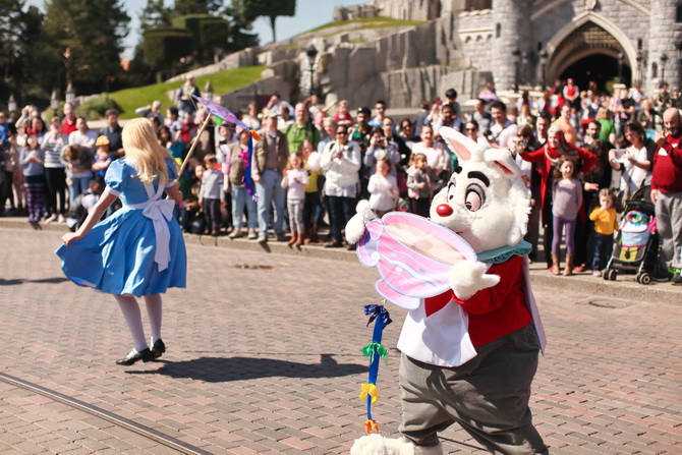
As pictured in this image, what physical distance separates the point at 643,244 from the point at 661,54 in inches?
1511

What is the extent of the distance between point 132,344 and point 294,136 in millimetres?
6909

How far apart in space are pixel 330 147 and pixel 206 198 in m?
2.53

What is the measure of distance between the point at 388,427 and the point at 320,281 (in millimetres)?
5527

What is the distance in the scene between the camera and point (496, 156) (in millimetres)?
4137

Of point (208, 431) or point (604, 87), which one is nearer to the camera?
point (208, 431)

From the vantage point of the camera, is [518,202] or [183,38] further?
[183,38]

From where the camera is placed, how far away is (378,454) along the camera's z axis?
4.19m

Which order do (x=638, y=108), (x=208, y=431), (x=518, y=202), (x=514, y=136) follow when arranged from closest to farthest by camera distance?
(x=518, y=202) → (x=208, y=431) → (x=514, y=136) → (x=638, y=108)

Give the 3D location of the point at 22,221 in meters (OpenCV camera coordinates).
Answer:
(-5.70, -0.11, 16.64)

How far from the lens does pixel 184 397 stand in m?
6.05

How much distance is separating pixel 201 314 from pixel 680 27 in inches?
1659

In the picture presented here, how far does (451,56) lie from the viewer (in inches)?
2167

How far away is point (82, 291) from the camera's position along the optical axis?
1012cm

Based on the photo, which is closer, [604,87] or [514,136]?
[514,136]

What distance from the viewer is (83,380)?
21.1 feet

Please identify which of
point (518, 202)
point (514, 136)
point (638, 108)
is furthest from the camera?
point (638, 108)

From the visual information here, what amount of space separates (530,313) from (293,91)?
47041mm

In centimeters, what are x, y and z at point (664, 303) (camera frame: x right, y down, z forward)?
(332, 78, 953)

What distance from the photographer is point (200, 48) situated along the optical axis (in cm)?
6412

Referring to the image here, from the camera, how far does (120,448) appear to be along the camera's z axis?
16.4 ft

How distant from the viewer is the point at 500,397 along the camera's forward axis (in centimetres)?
398

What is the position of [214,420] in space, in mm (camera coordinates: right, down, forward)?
(-756, 1153, 5539)
